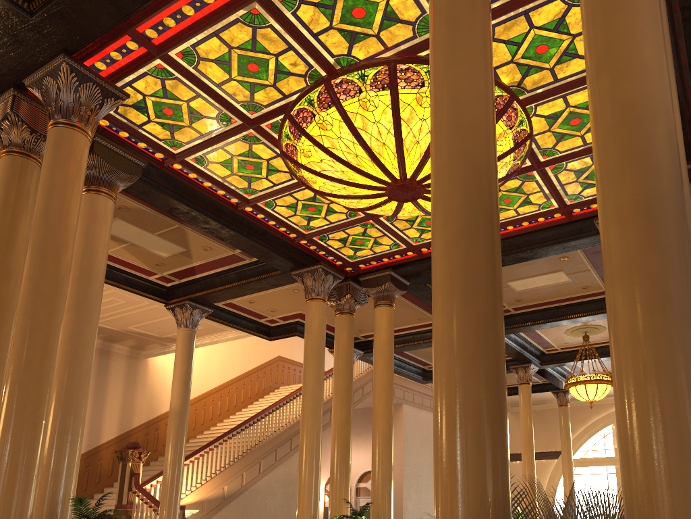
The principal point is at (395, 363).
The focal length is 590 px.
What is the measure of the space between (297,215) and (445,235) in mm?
6236

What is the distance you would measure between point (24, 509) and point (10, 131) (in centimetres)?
368

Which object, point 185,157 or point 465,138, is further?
point 185,157

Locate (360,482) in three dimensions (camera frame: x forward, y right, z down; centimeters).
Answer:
(2142, -110, 430)

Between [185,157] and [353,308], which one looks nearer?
[185,157]

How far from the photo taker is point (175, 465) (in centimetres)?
1067

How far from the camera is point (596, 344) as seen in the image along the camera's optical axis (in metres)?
15.6

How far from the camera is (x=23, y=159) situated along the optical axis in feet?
18.9

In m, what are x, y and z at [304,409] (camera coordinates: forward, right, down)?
(9.28, -1.37, 0.72)

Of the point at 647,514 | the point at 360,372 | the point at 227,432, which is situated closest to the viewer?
the point at 647,514

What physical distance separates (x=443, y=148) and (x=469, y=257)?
632mm

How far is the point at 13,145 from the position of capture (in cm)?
573

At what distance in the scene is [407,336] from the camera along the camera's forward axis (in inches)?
569

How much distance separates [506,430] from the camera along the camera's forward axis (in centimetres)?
267

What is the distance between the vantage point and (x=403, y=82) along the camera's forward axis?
5.70m

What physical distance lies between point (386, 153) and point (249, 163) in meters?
2.02

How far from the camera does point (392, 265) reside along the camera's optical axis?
10.3 meters

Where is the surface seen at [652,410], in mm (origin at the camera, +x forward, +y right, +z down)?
(2204, 984, 174)

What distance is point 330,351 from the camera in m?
14.6

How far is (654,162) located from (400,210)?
529 cm

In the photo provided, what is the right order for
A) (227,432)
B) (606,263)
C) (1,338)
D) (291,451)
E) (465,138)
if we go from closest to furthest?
(606,263) < (465,138) < (1,338) < (227,432) < (291,451)

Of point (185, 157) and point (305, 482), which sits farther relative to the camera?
point (305, 482)

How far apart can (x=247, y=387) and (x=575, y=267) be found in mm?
12453
